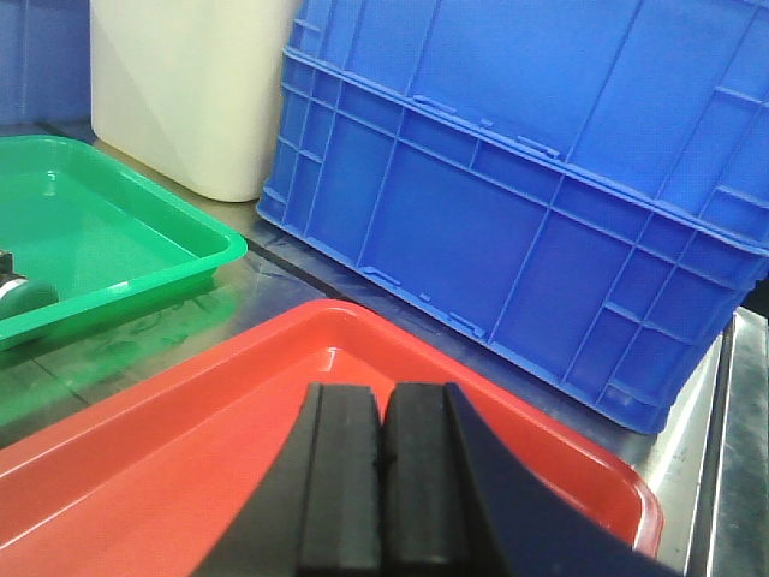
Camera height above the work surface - 0.26 metres
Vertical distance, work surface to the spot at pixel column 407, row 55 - 0.20 metres
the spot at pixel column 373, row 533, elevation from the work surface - 0.19 metres
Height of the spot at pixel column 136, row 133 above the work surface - 0.04 metres
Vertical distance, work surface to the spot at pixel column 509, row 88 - 0.20 metres
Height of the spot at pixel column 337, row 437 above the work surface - 0.19 metres
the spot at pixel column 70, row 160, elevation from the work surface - 0.02 metres
